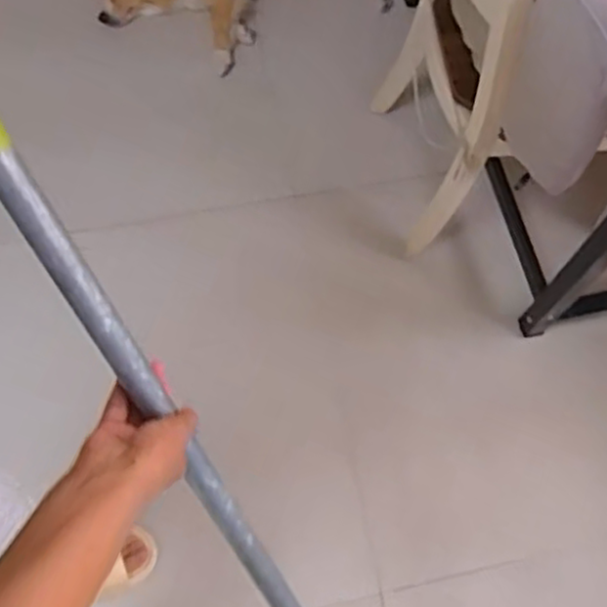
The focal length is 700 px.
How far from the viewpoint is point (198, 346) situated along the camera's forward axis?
4.267 feet

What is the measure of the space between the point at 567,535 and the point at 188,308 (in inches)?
30.31

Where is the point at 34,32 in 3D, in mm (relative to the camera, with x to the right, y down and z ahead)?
(-603, -615, 1592)

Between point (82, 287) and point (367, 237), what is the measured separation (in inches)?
39.36

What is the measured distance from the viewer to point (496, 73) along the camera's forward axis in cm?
98.2

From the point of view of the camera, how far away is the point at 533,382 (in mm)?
1280

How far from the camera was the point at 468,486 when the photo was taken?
1.152 m

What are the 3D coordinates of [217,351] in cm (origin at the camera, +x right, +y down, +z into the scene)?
(-15.4, 8.4, 130.2)

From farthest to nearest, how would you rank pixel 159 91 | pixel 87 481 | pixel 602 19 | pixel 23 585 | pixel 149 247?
pixel 159 91 → pixel 149 247 → pixel 602 19 → pixel 87 481 → pixel 23 585

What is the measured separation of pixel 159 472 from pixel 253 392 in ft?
2.566

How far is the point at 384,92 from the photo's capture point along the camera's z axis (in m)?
1.520

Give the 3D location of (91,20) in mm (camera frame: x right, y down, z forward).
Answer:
(-493, -668, 1644)

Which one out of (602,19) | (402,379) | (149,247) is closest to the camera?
(602,19)

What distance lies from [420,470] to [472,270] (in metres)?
0.444

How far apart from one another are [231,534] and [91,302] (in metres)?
0.252

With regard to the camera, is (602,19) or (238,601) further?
(238,601)

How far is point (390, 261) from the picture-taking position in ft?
4.653

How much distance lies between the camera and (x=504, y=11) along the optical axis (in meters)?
0.866

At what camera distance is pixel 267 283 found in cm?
140.7

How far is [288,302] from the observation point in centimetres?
138.3

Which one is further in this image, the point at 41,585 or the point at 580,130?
the point at 580,130

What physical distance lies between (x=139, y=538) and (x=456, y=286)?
742mm
